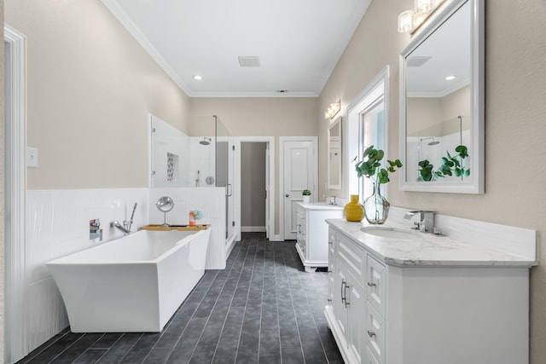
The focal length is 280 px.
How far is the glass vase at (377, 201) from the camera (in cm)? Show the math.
Edges: (374, 183), (380, 224)
Actual size ≈ 28.9 cm
Size in the image = √((380 − 374)² + (224 − 183)²) = 41 px
Depth = focal length × actual size / size in the image = 280 × 28.9 / 41 = 197.4 cm
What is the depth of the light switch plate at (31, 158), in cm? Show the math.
Edges: (32, 147), (32, 167)
Actual size ≈ 13.2 cm
Size in the image = 167 − 147 = 20 px
Depth = focal length × actual size / size in the image = 280 × 13.2 / 20 = 184.8 cm
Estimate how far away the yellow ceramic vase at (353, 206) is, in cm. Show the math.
Edges: (353, 194), (353, 222)
Actual size ≈ 21.2 cm
Size in the image = 222 − 194 = 28 px
Depth = focal length × actual size / size in the image = 280 × 21.2 / 28 = 212.0 cm
